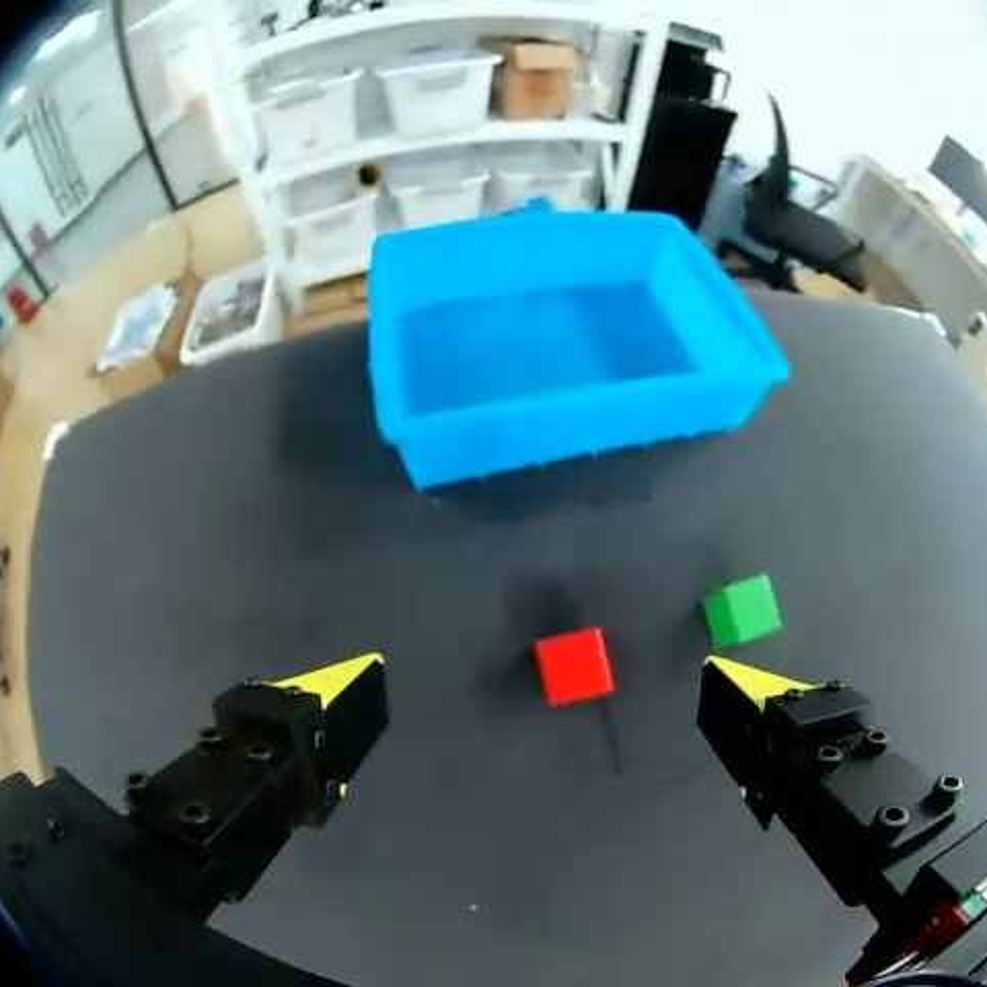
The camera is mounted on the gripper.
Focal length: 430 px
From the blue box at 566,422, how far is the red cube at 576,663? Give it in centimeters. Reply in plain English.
Straight-line distance, the blue box at 566,422 to the red cube at 576,663: 12 centimeters.
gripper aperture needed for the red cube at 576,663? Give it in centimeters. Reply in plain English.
The physical width of the red cube at 576,663 comes out to 3 centimeters.
